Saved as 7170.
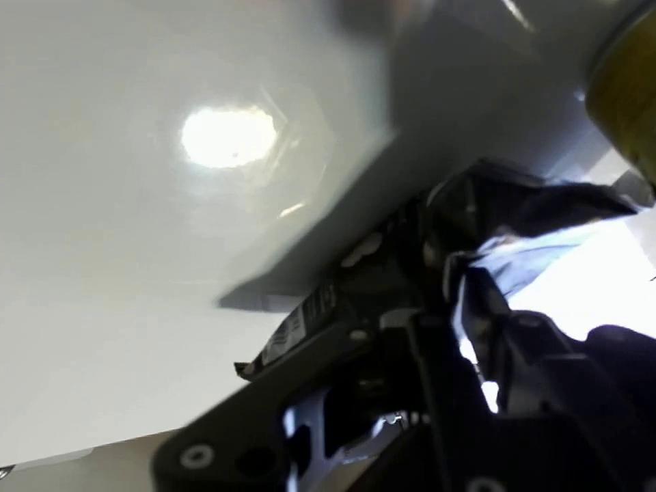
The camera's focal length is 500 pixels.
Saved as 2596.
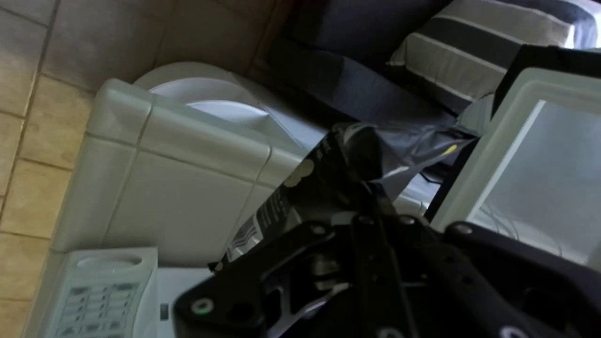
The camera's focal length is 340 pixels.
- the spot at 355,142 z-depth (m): 0.164
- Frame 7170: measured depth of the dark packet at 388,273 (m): 0.174
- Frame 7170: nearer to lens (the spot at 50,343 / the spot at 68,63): spot at 68,63
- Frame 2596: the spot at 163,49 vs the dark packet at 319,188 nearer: dark packet at 319,188
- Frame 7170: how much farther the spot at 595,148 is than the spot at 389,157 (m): 0.032
